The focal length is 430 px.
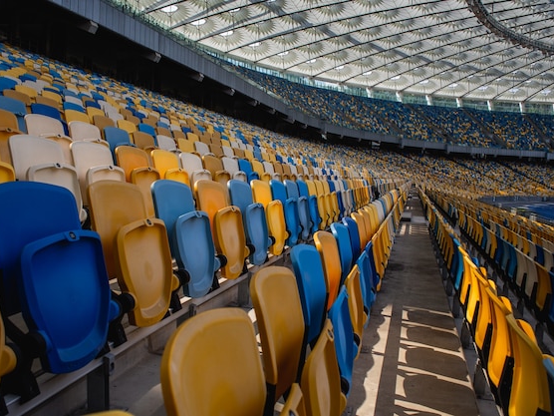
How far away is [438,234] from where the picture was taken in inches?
223

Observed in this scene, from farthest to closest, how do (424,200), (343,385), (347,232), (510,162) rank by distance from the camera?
1. (510,162)
2. (424,200)
3. (347,232)
4. (343,385)

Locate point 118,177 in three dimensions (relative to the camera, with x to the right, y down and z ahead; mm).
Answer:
(-1113, -216, 3003)

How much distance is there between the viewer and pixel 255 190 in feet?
13.8

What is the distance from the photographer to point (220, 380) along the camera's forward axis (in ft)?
3.63

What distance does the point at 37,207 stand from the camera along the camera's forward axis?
170 cm

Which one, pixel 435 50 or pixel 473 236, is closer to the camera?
pixel 473 236

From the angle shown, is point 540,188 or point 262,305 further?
point 540,188

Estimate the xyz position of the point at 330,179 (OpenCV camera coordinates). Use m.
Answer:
(1.22, -0.66, 9.92)

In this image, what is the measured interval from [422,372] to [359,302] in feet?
2.22

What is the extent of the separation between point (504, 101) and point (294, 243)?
53.1m

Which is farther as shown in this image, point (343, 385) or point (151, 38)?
point (151, 38)

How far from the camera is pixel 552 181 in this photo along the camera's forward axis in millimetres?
41051

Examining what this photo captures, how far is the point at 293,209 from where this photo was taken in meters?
4.30

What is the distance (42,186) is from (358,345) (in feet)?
5.31

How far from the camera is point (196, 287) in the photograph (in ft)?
8.01

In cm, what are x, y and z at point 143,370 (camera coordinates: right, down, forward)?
(-64, 78, 206)

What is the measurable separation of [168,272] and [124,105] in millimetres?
7657

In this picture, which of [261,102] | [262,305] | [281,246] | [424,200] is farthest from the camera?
[261,102]

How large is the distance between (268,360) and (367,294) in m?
1.52

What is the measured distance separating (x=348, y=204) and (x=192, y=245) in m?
4.92

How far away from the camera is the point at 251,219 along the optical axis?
3306mm

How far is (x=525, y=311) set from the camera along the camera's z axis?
4.14 metres
